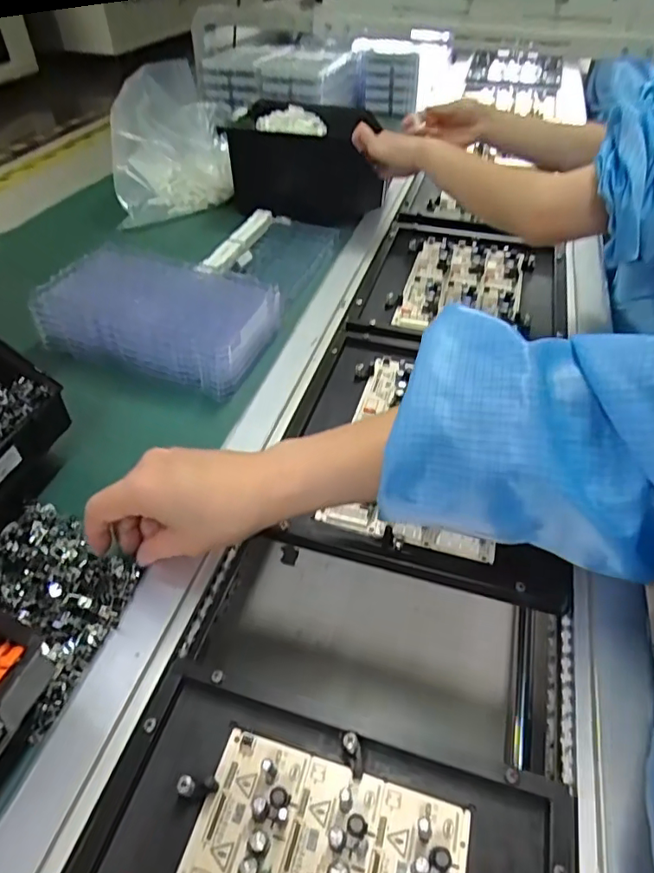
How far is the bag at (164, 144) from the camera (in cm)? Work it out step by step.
Endpoints: (173, 59), (173, 219)
Physical span ≈ 22.9 cm
Span in the image = 219 - 59 = 160 px
Focal length ≈ 530 px
Distance = focal length · physical span / span in the image = 530 · 22.9 / 160 = 75.9 cm
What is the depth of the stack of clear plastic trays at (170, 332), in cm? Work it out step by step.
Endpoints: (42, 285), (263, 351)
Physical span ≈ 23.9 cm
Span in the image = √((263 - 42)² + (351 - 285)²) = 231 px
Distance = focal length · physical span / span in the image = 530 · 23.9 / 231 = 54.8 cm
